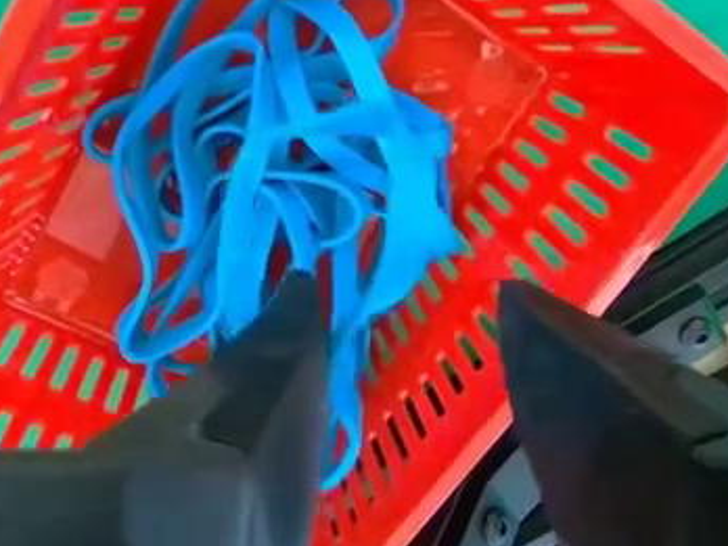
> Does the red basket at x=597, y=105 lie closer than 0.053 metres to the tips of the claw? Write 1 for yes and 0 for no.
0
